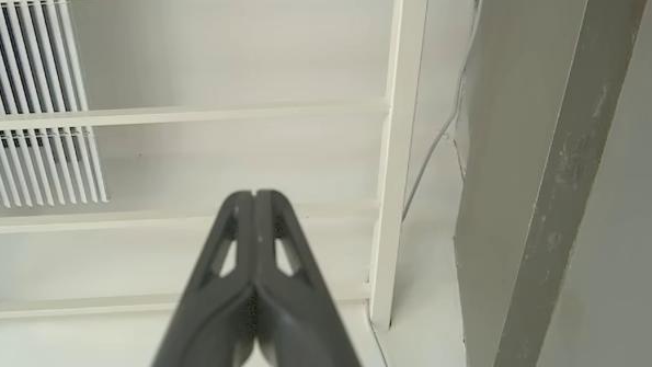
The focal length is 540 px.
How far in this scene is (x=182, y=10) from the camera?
3.200ft

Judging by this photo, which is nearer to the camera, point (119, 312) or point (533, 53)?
point (533, 53)

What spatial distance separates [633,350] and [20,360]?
1010mm

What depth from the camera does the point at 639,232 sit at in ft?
2.395

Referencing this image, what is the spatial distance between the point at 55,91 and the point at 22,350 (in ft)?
1.737

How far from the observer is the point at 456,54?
1.069 meters

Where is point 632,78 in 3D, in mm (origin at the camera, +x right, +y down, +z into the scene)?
(377, -132, 721)

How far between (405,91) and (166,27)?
47.4 centimetres

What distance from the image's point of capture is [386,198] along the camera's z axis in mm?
945

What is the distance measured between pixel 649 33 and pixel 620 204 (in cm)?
21.8

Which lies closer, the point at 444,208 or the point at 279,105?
the point at 279,105

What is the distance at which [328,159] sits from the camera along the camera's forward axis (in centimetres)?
114.9

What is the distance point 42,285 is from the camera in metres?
0.999

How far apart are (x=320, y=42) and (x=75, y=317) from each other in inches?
28.58

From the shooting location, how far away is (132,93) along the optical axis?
1037mm

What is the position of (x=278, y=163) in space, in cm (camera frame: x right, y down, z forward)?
(-9.9, -4.2, 113.6)

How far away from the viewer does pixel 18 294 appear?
0.986m

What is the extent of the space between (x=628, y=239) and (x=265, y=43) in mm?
668

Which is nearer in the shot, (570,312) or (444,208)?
(570,312)

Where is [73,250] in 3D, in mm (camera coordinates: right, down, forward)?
(-506, 137, 1026)

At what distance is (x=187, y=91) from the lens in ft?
3.472
